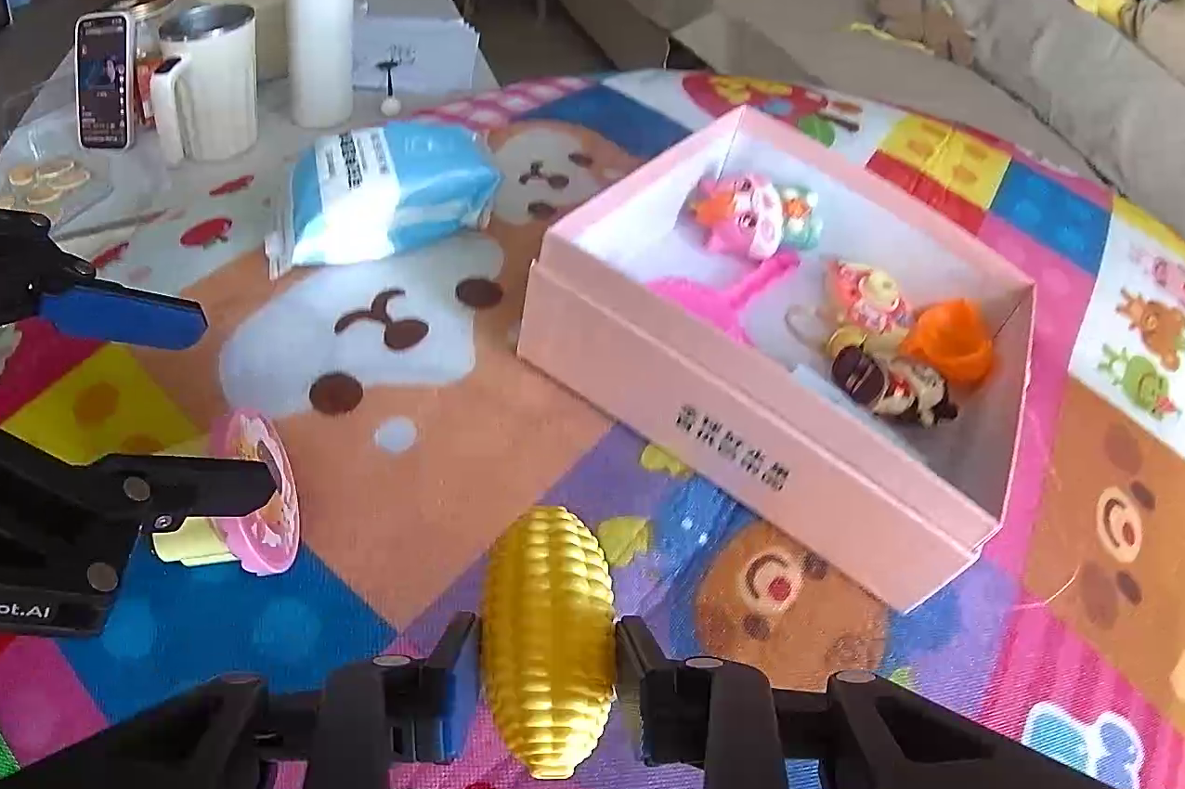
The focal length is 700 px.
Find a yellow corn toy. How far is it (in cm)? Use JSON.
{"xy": [548, 589], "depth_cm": 13.0}
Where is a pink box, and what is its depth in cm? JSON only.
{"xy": [899, 505], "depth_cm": 22.7}
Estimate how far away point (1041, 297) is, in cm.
39.1
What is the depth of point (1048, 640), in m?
0.26
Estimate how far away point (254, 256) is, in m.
0.32
